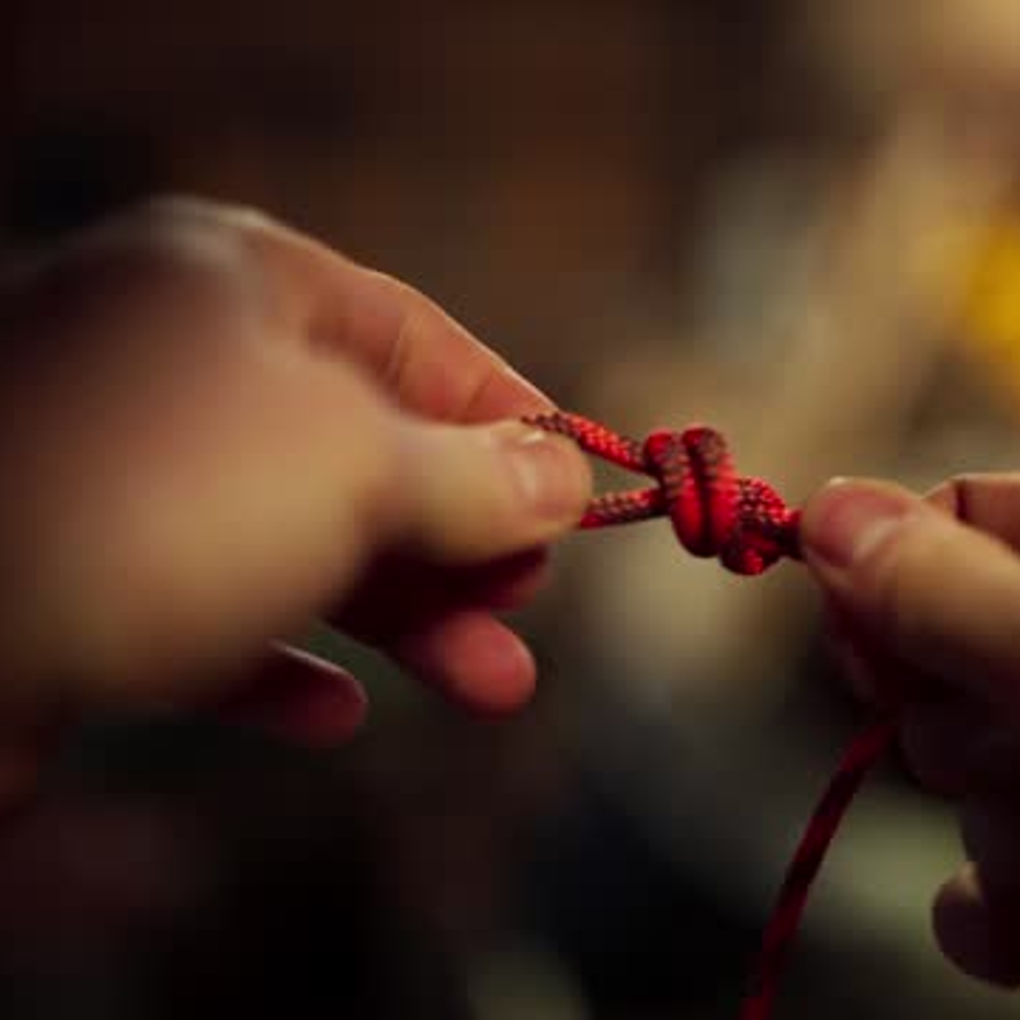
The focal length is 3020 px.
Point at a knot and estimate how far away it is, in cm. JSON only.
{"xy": [687, 491], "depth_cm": 60.9}
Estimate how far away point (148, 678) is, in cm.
54.1
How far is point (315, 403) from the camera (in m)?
0.547
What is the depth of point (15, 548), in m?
0.523
